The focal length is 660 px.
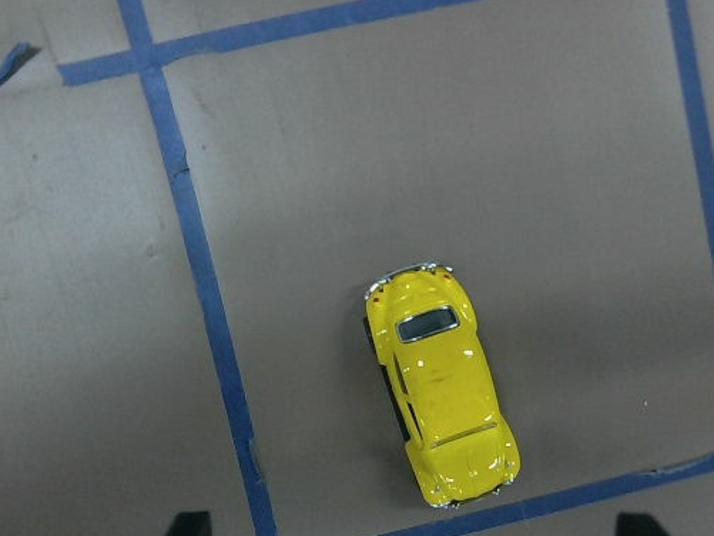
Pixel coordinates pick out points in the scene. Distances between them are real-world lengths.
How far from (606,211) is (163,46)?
210 mm

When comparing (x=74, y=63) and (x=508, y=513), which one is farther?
(x=508, y=513)

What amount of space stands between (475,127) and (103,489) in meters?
0.234

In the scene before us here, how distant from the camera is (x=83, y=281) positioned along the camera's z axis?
28.9 centimetres

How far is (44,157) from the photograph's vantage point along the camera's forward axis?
284 mm

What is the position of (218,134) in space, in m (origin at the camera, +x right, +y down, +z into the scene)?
(-0.060, -0.058, 0.289)

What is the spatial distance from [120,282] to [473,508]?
0.633ft

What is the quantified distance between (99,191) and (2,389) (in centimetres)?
9.8

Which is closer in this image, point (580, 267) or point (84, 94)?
point (84, 94)

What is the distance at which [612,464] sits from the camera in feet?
1.024

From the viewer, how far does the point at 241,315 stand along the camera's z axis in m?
0.295

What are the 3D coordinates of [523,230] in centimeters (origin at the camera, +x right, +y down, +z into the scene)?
(7.6, -1.7, 30.1)

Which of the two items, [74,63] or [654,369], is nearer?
[74,63]

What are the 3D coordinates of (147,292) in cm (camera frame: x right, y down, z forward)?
(-9.2, 1.1, 29.1)

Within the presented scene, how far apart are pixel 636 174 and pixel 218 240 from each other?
0.192m

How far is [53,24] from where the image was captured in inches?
11.05

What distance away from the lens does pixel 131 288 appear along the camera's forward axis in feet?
0.953

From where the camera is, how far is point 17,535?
294 mm

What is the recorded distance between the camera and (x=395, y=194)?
0.296m

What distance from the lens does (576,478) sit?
0.311 metres

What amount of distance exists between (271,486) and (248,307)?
0.084m
